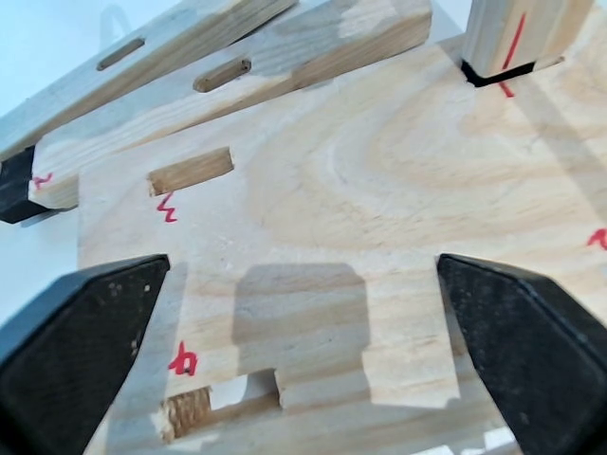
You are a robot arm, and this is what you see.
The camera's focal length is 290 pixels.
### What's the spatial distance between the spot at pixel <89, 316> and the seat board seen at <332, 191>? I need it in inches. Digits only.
3.2

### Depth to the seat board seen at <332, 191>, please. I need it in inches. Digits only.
4.3

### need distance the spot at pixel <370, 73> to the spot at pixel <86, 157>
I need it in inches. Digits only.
5.9

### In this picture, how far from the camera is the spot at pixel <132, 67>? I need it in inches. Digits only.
6.7

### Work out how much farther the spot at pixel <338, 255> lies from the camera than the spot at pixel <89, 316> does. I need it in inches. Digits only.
1.4

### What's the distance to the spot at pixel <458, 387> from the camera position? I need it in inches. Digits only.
3.5

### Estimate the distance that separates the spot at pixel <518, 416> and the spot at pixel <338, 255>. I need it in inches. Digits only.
2.4

